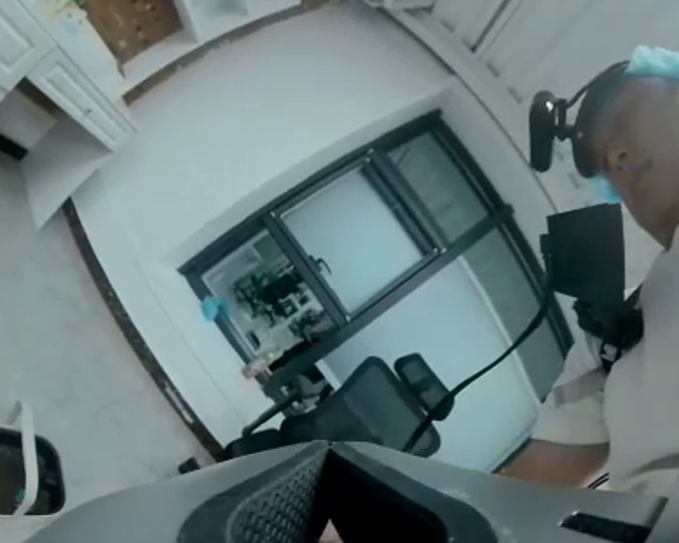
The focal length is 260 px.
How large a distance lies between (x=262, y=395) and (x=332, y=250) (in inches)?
39.99

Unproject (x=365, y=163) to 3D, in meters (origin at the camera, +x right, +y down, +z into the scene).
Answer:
(0.183, -0.747, 1.803)

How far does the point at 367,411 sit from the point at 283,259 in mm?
1062

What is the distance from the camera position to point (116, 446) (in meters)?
0.649

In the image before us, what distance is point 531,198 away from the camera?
1.706 meters

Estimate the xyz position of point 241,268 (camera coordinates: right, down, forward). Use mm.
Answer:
(-638, -34, 1672)

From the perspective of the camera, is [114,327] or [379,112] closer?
[114,327]

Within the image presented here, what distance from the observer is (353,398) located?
3.507 feet

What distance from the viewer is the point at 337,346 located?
1544 mm

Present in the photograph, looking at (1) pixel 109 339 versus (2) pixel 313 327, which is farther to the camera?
(2) pixel 313 327

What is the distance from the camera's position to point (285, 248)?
1624 millimetres

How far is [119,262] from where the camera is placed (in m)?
1.189

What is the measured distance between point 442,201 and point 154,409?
2264mm

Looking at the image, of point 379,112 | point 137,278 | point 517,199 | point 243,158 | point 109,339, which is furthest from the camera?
point 517,199

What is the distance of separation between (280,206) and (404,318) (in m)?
1.071

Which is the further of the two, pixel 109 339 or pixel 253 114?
pixel 253 114

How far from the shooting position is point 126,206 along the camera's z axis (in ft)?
4.088

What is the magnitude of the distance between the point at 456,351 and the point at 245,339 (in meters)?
1.442

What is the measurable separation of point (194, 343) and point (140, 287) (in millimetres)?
427

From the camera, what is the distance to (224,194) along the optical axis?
134.8 cm

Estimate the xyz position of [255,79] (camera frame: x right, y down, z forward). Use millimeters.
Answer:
(-498, -1234, 1490)

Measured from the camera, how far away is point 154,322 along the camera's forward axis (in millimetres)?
1169

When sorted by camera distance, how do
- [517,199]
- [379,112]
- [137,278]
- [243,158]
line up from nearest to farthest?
[137,278], [243,158], [379,112], [517,199]
